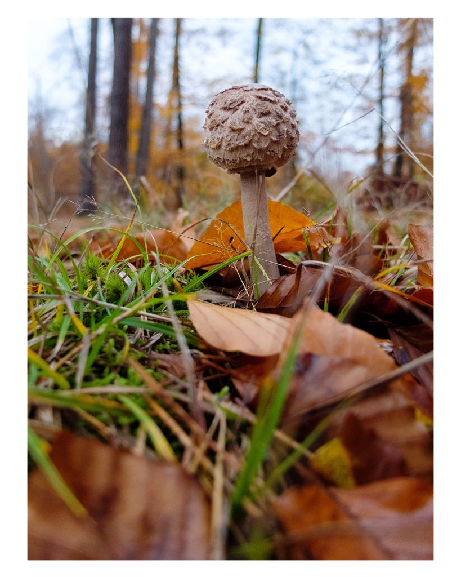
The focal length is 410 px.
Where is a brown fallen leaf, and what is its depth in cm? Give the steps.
Location: (116, 507)
Edges: (29, 497), (209, 519)
Size in the image = sqrt((209 - 29)**2 + (519 - 497)**2) = 181 px
Physical size ~ 6.0 cm
Depth = focal length * physical size / size in the image = 410 * 6.0 / 181 = 13.6 cm
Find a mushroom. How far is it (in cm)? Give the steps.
Location: (253, 155)
Edges: (246, 84), (263, 292)
Size in the image = sqrt((263 - 246)**2 + (292 - 84)**2) = 209 px
Physical size ~ 14.0 cm
Depth = focal length * physical size / size in the image = 410 * 14.0 / 209 = 27.5 cm
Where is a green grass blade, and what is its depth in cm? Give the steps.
Location: (266, 426)
Edges: (233, 512), (300, 323)
Size in the image = sqrt((300 - 233)**2 + (512 - 323)**2) = 201 px
Physical size ~ 6.7 cm
Depth = focal length * physical size / size in the image = 410 * 6.7 / 201 = 13.7 cm
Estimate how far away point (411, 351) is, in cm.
20.9
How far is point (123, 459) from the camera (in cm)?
14.1
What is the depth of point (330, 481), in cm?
15.0
